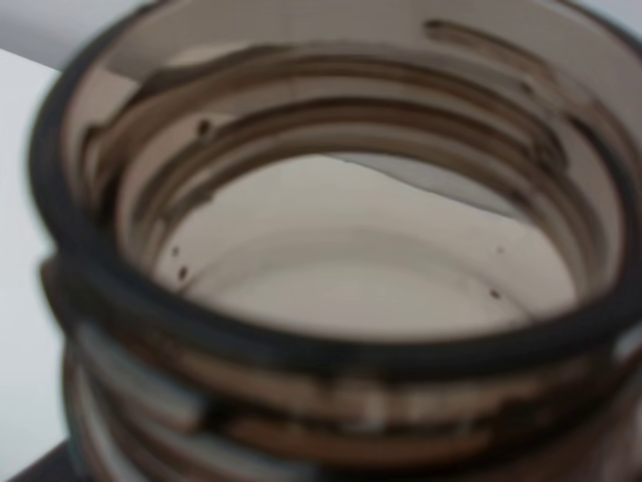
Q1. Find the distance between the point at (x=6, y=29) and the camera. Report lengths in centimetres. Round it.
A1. approx. 43 cm

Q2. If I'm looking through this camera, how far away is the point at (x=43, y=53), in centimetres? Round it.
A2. approx. 43 cm

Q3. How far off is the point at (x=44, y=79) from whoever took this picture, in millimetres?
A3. approx. 417 mm

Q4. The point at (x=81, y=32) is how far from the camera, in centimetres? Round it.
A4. approx. 44 cm

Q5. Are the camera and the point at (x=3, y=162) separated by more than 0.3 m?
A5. yes

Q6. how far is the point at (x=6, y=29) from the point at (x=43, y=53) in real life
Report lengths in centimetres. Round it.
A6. approx. 3 cm

